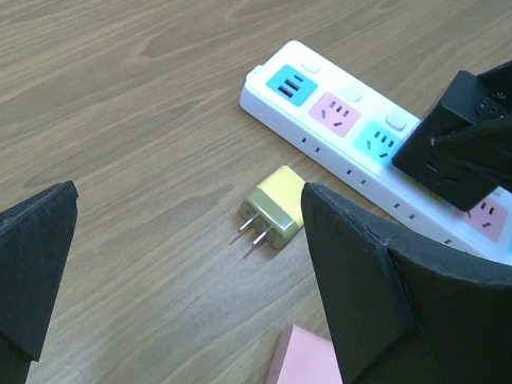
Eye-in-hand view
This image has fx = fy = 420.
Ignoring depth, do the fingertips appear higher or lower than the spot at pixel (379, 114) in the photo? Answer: lower
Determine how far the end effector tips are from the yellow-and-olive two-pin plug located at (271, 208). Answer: around 14.4 cm
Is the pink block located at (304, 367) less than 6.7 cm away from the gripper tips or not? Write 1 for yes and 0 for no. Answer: 0
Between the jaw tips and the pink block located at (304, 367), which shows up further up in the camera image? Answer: the jaw tips
